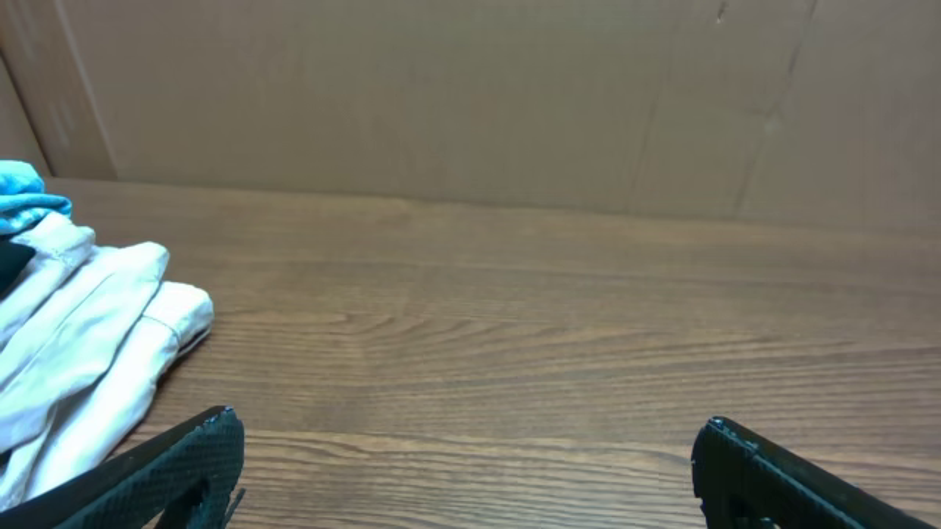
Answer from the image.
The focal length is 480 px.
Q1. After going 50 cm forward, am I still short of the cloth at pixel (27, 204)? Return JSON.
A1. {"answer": false}

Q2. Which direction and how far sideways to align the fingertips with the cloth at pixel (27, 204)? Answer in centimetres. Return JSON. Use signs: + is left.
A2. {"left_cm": 28.2}

